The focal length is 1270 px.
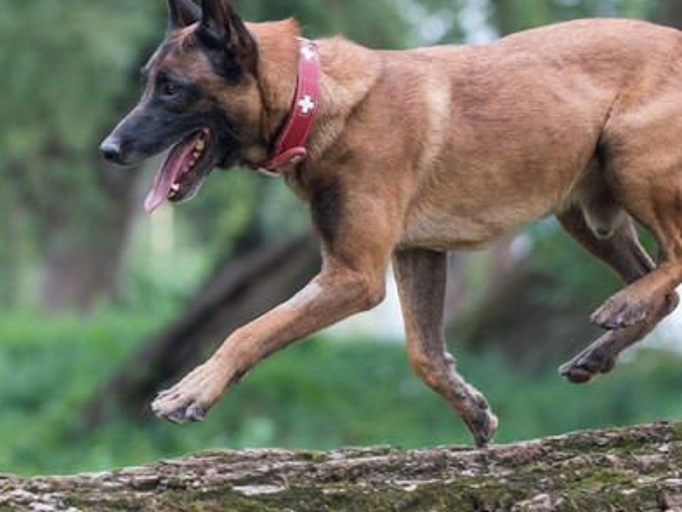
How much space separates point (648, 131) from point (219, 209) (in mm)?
12090

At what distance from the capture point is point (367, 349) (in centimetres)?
1607

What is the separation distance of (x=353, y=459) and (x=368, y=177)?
1050 millimetres

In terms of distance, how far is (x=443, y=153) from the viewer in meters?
4.96

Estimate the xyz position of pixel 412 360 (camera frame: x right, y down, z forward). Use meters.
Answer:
(0.29, 0.43, 5.21)

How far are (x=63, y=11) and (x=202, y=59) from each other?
816 cm

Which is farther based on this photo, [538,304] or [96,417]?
[538,304]

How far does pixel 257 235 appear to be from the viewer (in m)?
17.5

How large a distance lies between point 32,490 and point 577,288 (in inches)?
309

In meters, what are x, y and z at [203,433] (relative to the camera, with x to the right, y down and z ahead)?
(-1.34, 1.73, 12.38)

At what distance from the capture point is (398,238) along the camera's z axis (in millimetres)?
4884

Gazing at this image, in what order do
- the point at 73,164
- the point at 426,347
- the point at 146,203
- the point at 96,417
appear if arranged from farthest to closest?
1. the point at 73,164
2. the point at 96,417
3. the point at 426,347
4. the point at 146,203

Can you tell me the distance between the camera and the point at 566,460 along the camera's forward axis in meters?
4.55

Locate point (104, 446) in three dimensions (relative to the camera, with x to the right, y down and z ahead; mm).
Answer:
(-2127, 1720, 11388)

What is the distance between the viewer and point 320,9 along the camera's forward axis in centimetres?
1287

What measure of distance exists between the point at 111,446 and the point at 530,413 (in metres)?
4.25

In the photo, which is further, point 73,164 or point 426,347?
point 73,164

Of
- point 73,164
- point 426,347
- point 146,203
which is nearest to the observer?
point 146,203

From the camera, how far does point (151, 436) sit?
11985mm

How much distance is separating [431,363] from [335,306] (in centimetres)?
78

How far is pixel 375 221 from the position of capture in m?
4.71

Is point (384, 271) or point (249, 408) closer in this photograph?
point (384, 271)

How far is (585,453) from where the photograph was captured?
4.63 metres
